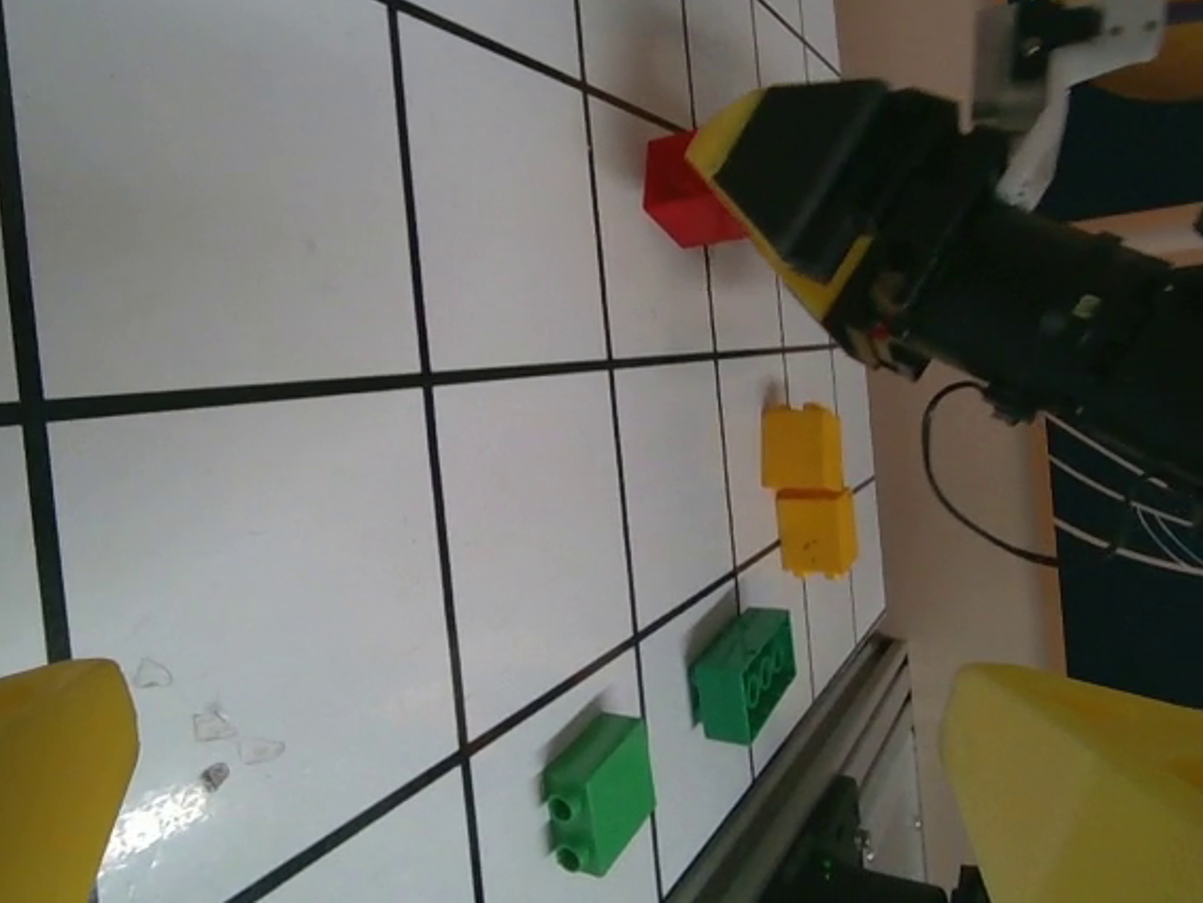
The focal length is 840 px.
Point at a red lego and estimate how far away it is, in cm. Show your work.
Pixel: (679, 200)
Edge pixels: (653, 140), (707, 243)
Apparent span = sqrt((707 - 653)^2 + (243 - 140)^2) = 116 px
Real span: about 4.9 cm
Distance from the camera = focal length * real span / apparent span = 840 * 4.9 / 116 = 35.5 cm
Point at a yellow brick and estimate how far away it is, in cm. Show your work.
Pixel: (819, 542)
Edge pixels: (816, 494), (818, 573)
Apparent span = sqrt((818 - 816)^2 + (573 - 494)^2) = 79 px
Real span: about 4.2 cm
Distance from the camera = focal length * real span / apparent span = 840 * 4.2 / 79 = 44.7 cm
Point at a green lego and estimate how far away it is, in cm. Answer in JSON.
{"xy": [598, 785], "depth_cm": 25.1}
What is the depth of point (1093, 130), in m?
0.578
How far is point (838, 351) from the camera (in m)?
0.563
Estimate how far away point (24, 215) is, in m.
0.141
